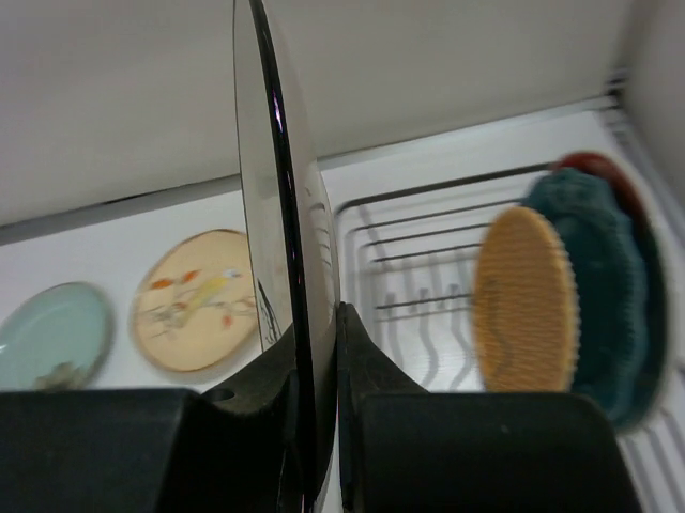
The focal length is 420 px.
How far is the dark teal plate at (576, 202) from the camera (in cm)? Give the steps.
Real size ≈ 17.2 cm
Edges: (566, 168), (630, 410)
Apparent size = sqrt((630 - 566)^2 + (410 - 168)^2) = 250 px
Distance from the camera = focal length * real size / apparent size = 420 * 17.2 / 250 = 28.9 cm
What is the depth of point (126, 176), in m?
0.670
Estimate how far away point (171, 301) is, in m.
0.561
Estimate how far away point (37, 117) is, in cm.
56.7
